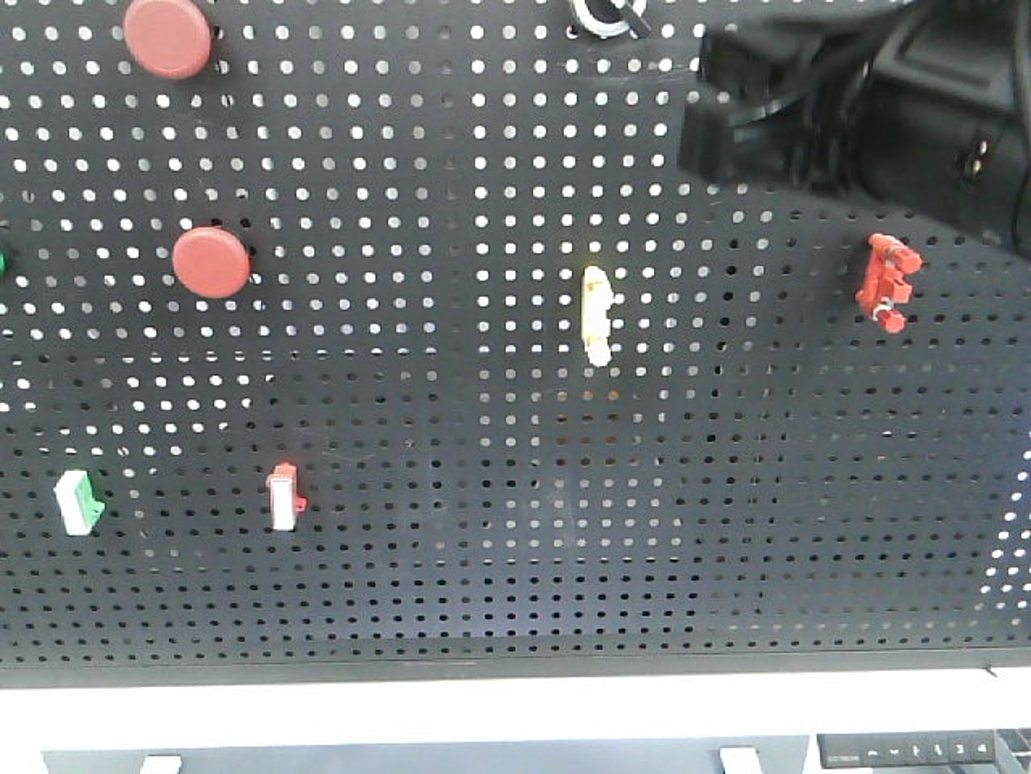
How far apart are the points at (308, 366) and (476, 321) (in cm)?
10.2
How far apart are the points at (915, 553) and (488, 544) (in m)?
0.292
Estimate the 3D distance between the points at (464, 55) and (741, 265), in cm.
19.0
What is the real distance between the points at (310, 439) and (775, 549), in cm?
31.9
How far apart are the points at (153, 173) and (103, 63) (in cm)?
5.5
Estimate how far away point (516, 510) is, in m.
0.520
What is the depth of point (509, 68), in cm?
40.1
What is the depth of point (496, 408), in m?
0.490
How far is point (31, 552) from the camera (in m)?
0.521
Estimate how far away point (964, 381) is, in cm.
48.7
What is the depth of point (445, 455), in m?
0.501
